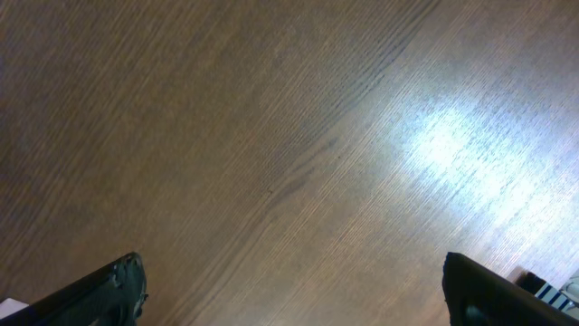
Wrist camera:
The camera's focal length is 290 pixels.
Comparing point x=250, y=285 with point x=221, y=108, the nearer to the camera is point x=221, y=108.
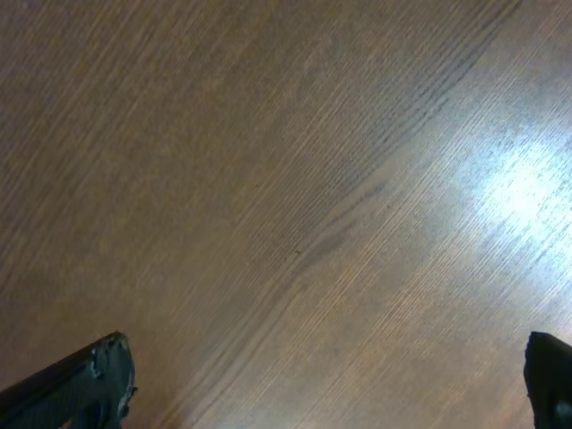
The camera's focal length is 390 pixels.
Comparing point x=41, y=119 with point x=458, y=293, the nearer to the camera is point x=41, y=119.
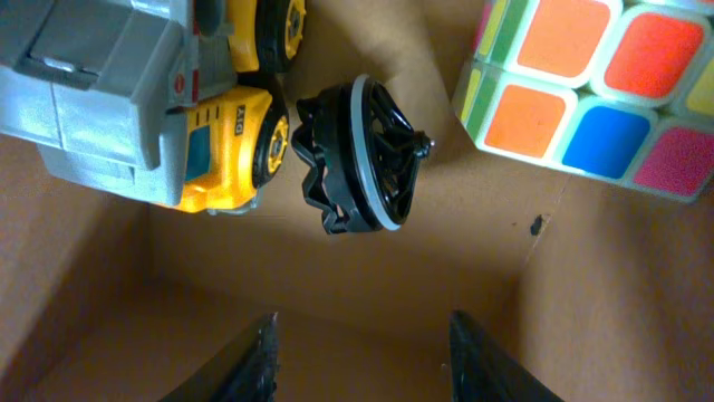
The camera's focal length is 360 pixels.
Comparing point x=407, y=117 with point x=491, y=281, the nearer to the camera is point x=407, y=117.
